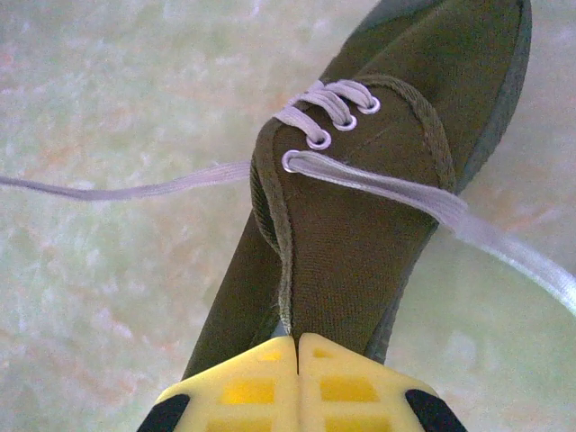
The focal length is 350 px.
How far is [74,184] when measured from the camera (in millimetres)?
285

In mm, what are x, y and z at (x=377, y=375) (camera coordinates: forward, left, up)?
(70, -17, -32)

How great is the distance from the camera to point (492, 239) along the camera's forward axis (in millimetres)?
174

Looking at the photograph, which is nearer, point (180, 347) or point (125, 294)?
point (180, 347)

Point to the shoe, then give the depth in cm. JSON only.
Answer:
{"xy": [360, 234], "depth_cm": 11.9}

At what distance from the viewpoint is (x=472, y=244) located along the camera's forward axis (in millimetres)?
177

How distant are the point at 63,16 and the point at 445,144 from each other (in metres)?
0.38

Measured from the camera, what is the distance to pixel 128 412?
22.9cm

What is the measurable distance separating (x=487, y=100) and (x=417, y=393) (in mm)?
129

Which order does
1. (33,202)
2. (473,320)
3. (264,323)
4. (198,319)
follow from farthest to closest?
1. (33,202)
2. (198,319)
3. (473,320)
4. (264,323)

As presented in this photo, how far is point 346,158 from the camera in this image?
0.12 metres

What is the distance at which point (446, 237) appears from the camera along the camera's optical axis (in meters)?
0.18

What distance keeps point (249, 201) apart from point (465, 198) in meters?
0.13

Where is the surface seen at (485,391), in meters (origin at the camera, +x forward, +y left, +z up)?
(0.164, -0.092, -0.082)

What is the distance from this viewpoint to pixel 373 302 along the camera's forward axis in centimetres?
11.8

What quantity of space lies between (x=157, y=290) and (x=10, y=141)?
229 millimetres

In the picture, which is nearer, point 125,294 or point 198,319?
point 198,319

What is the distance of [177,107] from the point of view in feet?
0.86
